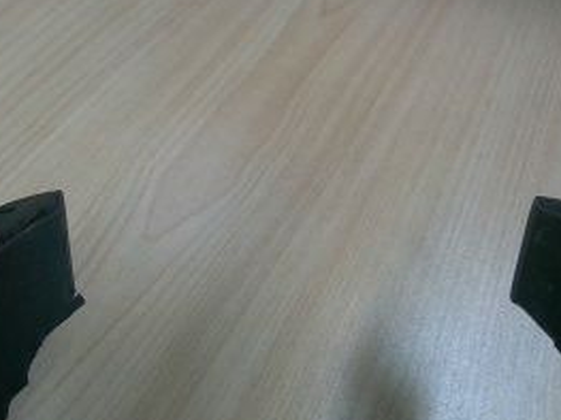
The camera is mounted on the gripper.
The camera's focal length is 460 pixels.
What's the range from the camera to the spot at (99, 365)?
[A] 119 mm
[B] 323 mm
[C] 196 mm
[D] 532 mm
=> [A]
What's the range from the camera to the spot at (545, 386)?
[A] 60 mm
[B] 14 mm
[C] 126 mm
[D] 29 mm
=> [C]
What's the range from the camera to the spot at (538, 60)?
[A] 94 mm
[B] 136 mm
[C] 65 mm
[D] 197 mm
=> [D]
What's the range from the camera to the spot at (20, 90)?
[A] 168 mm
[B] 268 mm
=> [A]
